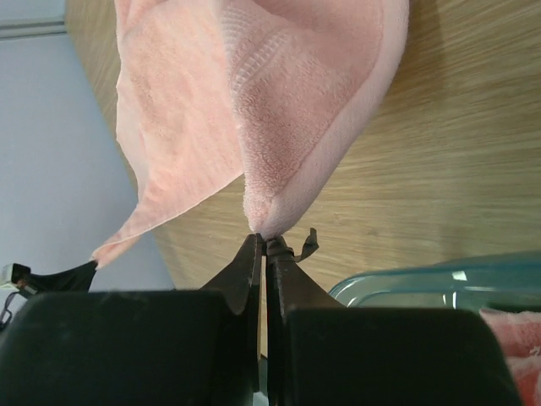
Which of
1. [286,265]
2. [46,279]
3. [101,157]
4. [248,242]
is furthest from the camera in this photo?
[101,157]

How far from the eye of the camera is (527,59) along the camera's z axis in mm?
135

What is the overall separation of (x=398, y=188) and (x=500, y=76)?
0.08 metres

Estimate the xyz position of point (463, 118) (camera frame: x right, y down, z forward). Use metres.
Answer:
(0.095, -0.042, 0.163)

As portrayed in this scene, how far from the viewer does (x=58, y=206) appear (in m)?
0.78

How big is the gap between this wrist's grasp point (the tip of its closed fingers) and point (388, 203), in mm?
108

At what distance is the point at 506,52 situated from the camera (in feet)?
0.46

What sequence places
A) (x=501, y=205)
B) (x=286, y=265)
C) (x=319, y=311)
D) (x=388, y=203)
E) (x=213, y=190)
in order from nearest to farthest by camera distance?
(x=319, y=311)
(x=286, y=265)
(x=501, y=205)
(x=388, y=203)
(x=213, y=190)

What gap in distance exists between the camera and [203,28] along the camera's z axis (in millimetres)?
276

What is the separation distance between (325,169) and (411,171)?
7.9 cm

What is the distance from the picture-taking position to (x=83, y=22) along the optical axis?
0.60m

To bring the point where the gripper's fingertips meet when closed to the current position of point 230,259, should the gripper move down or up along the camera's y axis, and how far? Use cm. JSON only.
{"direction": "down", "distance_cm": 6.4}

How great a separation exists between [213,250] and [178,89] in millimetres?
265

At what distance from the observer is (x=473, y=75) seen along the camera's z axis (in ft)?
0.50

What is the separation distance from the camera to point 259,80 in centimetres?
14.7

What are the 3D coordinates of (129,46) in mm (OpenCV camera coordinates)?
(-159, -176, 368)

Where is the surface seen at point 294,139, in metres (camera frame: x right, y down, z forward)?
(0.010, -0.027, 0.143)

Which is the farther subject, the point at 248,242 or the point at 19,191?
the point at 19,191

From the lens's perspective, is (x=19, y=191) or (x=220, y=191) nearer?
(x=220, y=191)

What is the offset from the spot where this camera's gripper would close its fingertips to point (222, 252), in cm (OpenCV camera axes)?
(-7.0, 5.6, 34.5)

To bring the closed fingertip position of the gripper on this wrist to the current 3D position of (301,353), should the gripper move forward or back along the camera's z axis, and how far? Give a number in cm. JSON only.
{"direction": "back", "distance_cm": 11.6}

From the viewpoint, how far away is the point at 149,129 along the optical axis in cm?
43.1

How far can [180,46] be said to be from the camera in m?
0.31

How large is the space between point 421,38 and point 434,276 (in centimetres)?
13.7

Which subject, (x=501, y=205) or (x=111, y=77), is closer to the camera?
(x=501, y=205)

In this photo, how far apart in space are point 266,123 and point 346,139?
3.6 cm

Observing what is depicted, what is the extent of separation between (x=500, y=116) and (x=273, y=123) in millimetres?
104
